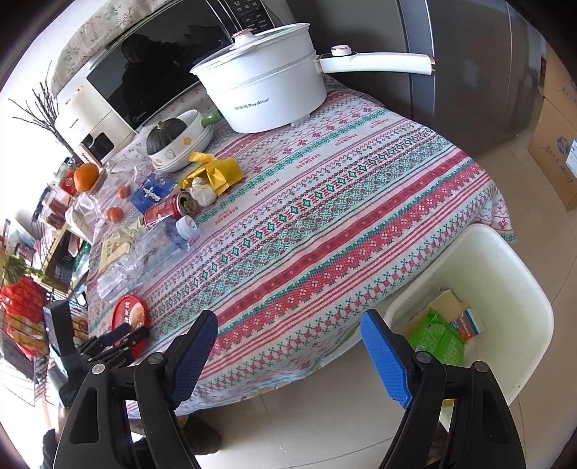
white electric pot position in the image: (266,94)
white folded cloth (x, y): can't see any white folded cloth
